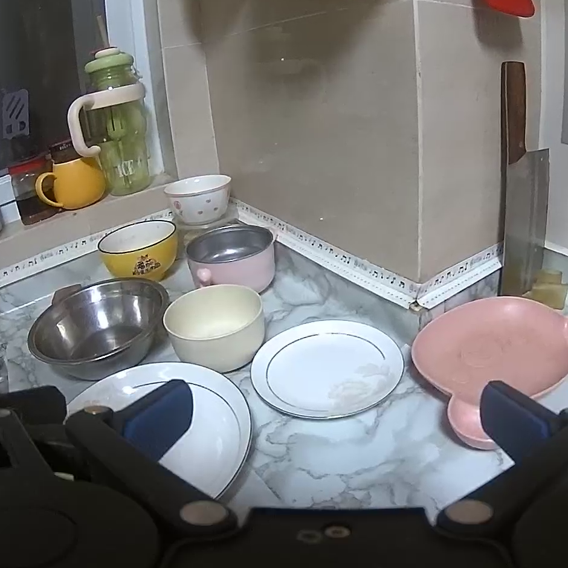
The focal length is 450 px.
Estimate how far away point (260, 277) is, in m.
0.595
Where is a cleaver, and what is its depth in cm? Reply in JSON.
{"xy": [522, 224], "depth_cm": 52.9}
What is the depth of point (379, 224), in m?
0.487
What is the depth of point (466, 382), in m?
0.435
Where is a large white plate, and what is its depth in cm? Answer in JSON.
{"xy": [208, 422], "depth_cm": 39.0}
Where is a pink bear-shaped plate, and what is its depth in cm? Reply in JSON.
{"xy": [504, 344], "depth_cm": 48.3}
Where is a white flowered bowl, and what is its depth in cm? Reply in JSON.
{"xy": [199, 200], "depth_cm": 66.1}
